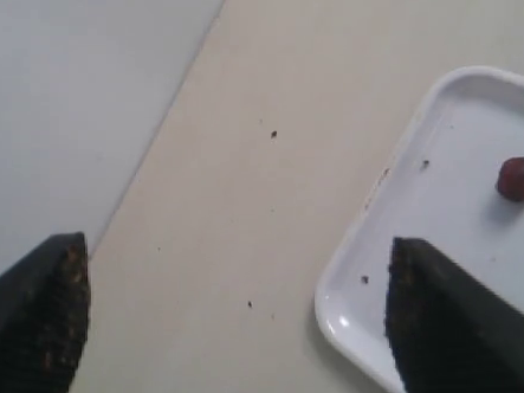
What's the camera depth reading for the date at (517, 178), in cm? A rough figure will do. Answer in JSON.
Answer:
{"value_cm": 31}
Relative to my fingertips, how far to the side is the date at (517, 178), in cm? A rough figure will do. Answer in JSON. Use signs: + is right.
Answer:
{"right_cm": 15}
